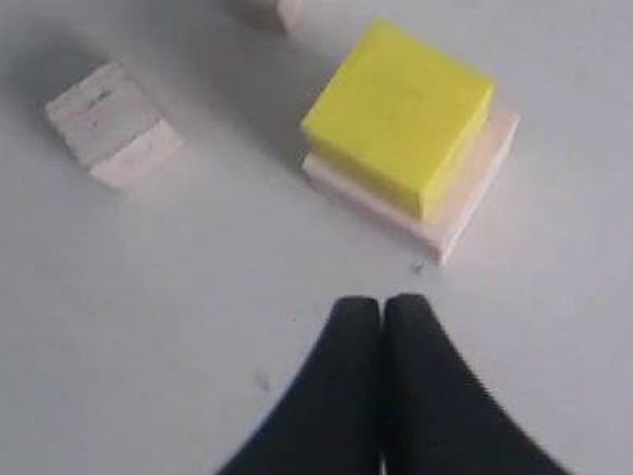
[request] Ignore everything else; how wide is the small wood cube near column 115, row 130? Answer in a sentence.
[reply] I'd estimate 2.0 in.
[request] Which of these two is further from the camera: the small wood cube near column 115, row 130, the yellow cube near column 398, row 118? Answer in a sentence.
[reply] The small wood cube is the farther one.
